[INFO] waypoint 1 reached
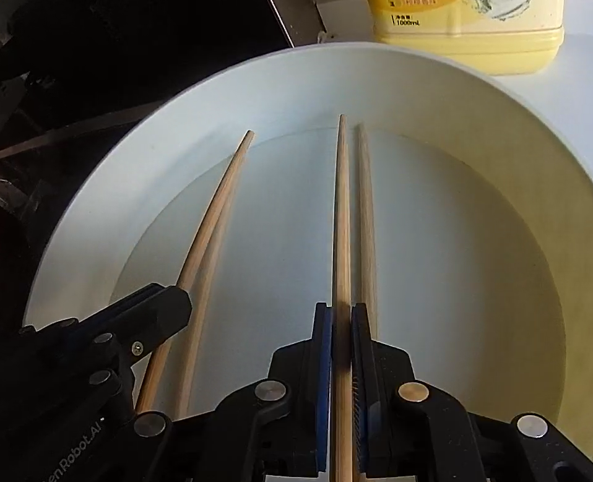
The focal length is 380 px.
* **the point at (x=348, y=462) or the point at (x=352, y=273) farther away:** the point at (x=352, y=273)
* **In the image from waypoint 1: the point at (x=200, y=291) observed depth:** 205 mm
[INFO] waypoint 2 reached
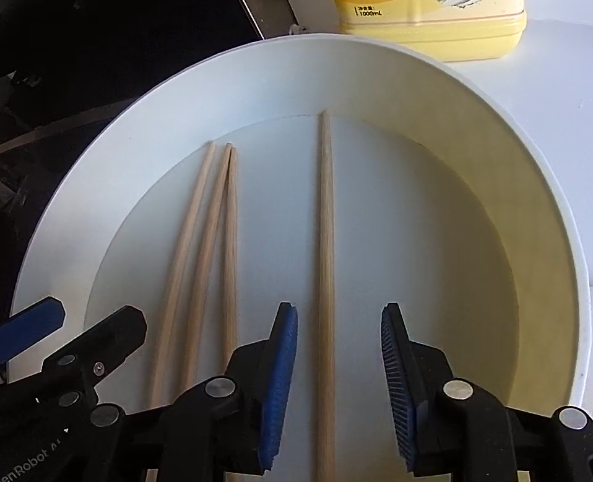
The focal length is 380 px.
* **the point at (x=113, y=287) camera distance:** 236 mm
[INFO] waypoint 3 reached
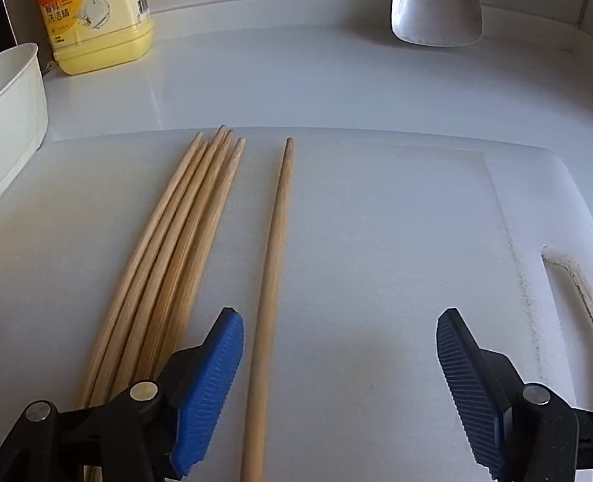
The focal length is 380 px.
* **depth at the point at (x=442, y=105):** 259 mm
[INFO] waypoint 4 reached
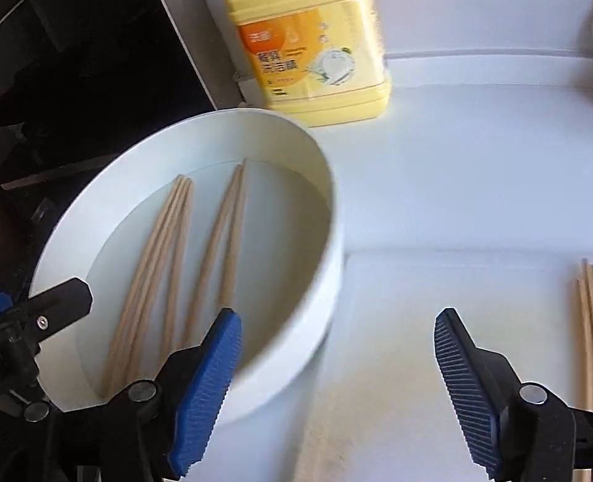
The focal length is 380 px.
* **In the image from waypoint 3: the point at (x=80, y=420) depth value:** 72 mm
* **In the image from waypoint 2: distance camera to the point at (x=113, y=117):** 397 mm
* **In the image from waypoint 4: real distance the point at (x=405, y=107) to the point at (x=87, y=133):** 460 mm
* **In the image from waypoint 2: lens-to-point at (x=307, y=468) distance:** 149 mm
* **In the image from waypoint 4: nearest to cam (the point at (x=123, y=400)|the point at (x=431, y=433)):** the point at (x=123, y=400)
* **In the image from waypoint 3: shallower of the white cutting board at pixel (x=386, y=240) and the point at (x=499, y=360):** the point at (x=499, y=360)
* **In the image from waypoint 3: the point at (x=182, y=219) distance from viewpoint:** 178 mm
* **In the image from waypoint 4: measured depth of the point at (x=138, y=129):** 479 mm
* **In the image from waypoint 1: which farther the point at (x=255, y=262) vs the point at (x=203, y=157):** the point at (x=203, y=157)
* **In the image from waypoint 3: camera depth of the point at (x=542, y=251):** 156 mm
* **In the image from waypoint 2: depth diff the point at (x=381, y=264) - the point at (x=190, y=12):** -79 mm
